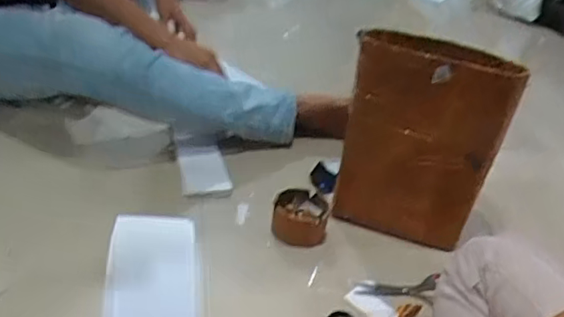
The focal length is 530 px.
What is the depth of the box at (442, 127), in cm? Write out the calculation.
Edge pixels: (448, 41), (390, 234)
Physical span ≈ 30.0 cm
Span in pixels = √((448 - 390)² + (234 - 41)²) = 202 px
Depth = focal length × physical span / span in pixels = 530 × 30.0 / 202 = 78.7 cm
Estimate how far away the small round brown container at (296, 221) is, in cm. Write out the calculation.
Edge pixels: (300, 188), (300, 246)
Physical span ≈ 8.5 cm
Span in pixels = 246 - 188 = 58 px
Depth = focal length × physical span / span in pixels = 530 × 8.5 / 58 = 77.7 cm
